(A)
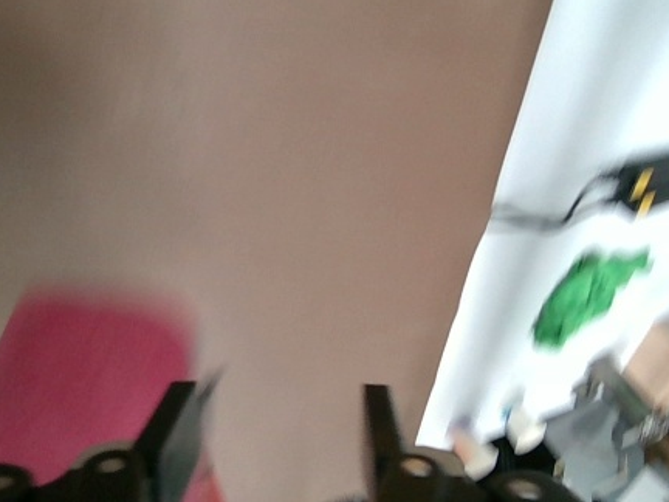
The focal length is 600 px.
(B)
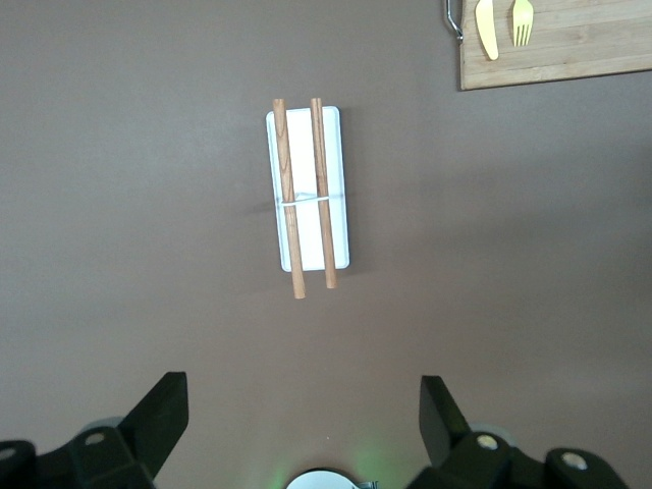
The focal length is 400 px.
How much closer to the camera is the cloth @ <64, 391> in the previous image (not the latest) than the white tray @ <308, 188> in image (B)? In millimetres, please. 293 mm
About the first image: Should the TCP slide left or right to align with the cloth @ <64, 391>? Left
